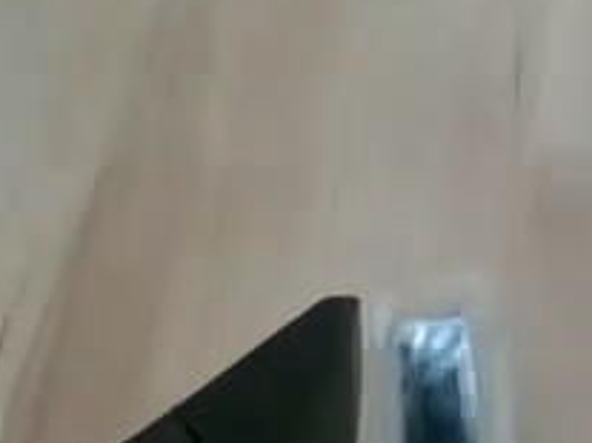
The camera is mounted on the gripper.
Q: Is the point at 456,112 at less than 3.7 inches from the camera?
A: No
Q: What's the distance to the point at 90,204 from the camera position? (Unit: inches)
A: Roughly 8.1 inches.
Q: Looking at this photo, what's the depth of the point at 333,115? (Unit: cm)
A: It's roughly 21.3 centimeters from the lens.
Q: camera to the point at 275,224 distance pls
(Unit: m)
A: 0.204 meters, roughly.
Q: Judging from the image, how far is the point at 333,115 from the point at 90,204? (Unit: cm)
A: Close to 5.7 centimeters.
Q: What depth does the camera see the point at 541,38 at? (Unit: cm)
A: Depth: 21.9 centimeters.
